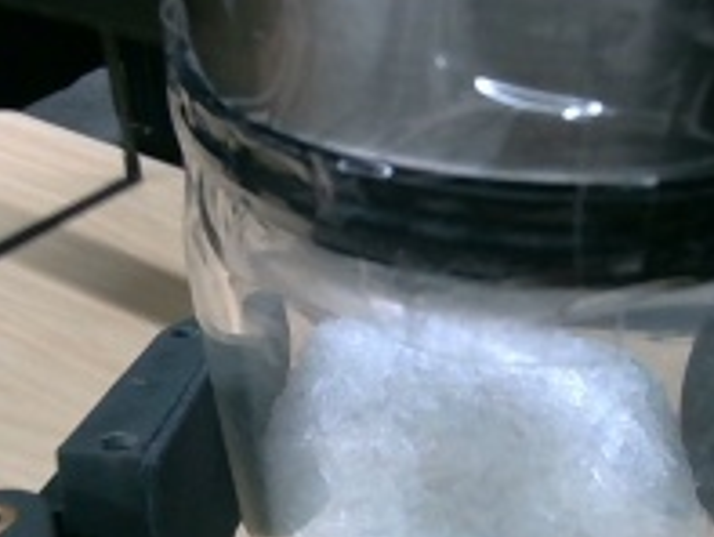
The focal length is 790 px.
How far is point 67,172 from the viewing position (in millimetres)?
605

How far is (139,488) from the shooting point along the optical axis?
70mm

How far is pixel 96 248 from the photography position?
51.7cm

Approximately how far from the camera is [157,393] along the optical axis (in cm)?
8.0

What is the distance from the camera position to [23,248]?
20.25 inches

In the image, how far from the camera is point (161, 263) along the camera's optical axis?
50.6cm

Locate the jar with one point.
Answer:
(516, 419)

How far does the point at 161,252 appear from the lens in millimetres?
517

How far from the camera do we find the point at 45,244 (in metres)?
0.518

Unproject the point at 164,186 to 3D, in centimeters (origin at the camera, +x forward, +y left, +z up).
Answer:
(59.0, 13.9, 5.9)

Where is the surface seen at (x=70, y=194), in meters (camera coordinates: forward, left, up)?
(0.576, 0.201, 0.052)
